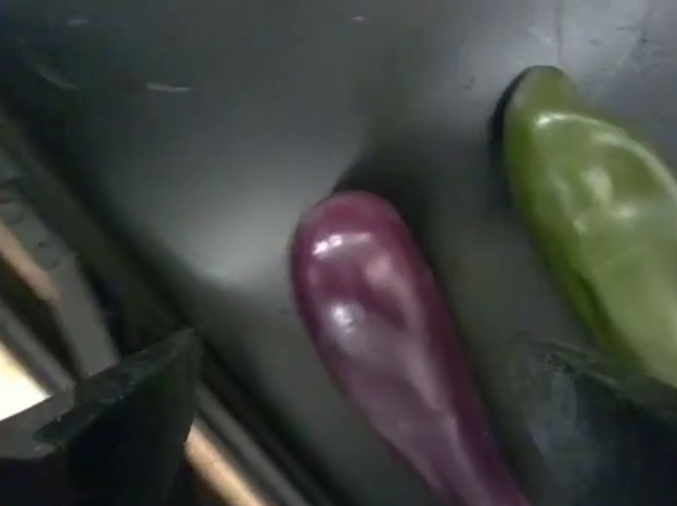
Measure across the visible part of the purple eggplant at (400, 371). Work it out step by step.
True size ≈ 3.9 cm
Endpoints: (346, 396), (460, 346)
Size in pixels = √((460 − 346)² + (396 − 346)²) = 124 px
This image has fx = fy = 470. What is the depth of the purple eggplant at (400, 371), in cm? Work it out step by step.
Distance from the camera = focal length × true size / size in pixels = 470 × 3.9 / 124 = 14.8 cm
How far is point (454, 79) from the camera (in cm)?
13.8
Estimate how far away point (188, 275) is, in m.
0.183
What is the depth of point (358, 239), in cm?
12.8
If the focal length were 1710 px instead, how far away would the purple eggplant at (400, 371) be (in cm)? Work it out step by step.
Distance from the camera = focal length × true size / size in pixels = 1710 × 3.9 / 124 = 53.8 cm
